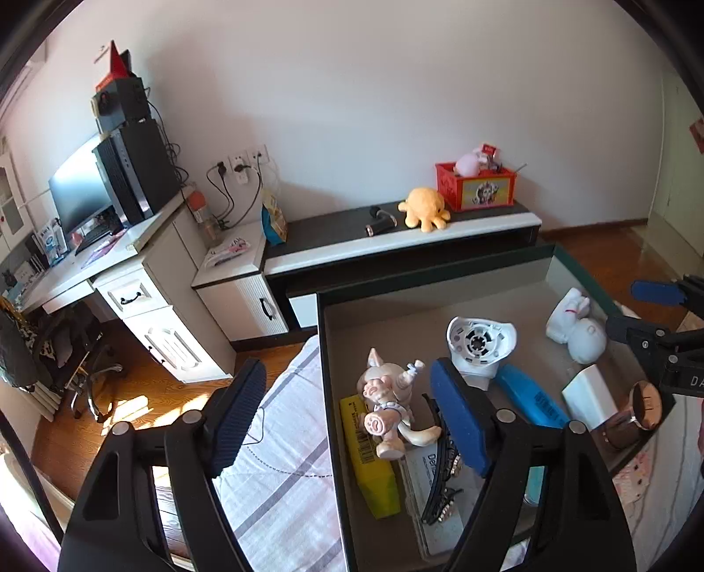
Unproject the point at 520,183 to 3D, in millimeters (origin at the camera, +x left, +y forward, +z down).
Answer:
(-960, 1185, -585)

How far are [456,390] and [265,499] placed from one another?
17.5 cm

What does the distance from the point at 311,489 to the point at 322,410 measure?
0.070 m

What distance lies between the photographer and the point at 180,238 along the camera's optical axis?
0.875 meters

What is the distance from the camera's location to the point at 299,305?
1.045 meters

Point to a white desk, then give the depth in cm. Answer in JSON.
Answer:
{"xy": [131, 281], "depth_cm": 67.3}

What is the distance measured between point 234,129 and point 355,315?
1.047m

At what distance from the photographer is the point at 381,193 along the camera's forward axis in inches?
46.32

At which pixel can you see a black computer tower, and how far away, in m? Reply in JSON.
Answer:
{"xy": [136, 172], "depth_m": 0.650}

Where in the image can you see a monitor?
(79, 198)

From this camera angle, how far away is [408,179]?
114.3cm

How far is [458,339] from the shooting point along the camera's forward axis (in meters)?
0.188

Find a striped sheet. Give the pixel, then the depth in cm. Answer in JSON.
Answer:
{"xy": [281, 466], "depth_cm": 17.6}

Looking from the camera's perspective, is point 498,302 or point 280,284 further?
point 280,284

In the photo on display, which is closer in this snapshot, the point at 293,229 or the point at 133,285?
the point at 133,285

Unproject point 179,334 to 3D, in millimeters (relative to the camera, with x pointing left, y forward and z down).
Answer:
(619, 859, 165)

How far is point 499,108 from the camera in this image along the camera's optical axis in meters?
0.926

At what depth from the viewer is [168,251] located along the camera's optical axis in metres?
0.793

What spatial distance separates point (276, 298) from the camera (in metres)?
1.027

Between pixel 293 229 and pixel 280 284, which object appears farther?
pixel 293 229

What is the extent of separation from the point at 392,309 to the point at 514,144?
1366mm

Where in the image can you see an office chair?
[66, 352]
